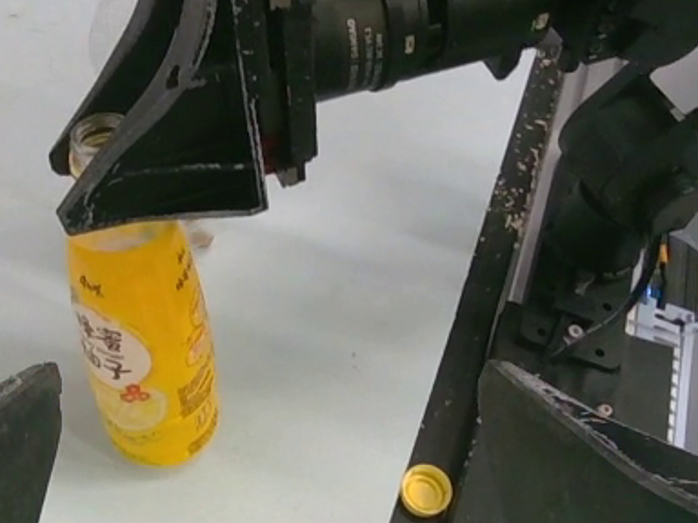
(1) From this camera angle, which side of the yellow cap @ (x=428, y=489) should you avoid searching to find the yellow bottle @ (x=137, y=298): left or right?
Solution: Right.
(2) Moving the yellow bottle @ (x=137, y=298) only sideways to close the gap with the yellow cap @ (x=428, y=489), does it go left or right?
Solution: Right.
